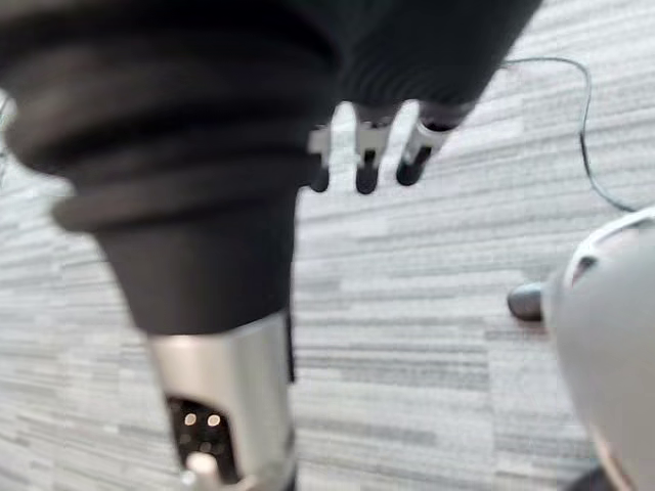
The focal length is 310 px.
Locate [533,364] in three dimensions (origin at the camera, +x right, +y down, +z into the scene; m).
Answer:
(0.364, 0.183, 0.521)

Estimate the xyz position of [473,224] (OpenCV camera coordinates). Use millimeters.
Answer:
(291, -60, 581)

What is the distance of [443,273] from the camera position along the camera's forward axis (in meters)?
0.595

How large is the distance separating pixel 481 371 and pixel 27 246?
1.739 m

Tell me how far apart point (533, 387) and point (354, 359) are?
0.316 metres

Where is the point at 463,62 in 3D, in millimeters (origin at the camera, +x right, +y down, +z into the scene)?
(34, -45, 73)

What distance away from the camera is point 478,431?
1.791 feet

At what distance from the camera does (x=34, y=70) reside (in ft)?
0.129

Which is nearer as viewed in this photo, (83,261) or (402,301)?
(402,301)

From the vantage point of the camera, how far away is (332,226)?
2.317 feet

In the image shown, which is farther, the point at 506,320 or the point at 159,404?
the point at 159,404

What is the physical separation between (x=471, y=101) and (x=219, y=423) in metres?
0.106

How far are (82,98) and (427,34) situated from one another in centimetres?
6.3

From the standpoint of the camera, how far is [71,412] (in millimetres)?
1070

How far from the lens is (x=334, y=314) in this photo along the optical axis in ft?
2.243

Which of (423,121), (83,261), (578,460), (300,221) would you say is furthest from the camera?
(83,261)

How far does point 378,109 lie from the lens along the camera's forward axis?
0.304 ft

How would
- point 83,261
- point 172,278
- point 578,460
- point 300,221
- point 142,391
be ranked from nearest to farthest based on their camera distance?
point 172,278, point 578,460, point 300,221, point 142,391, point 83,261

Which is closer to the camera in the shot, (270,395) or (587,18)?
(270,395)

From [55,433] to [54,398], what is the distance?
121mm

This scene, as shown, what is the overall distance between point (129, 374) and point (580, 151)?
1238mm

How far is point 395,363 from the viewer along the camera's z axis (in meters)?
0.618

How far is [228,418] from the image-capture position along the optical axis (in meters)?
0.061
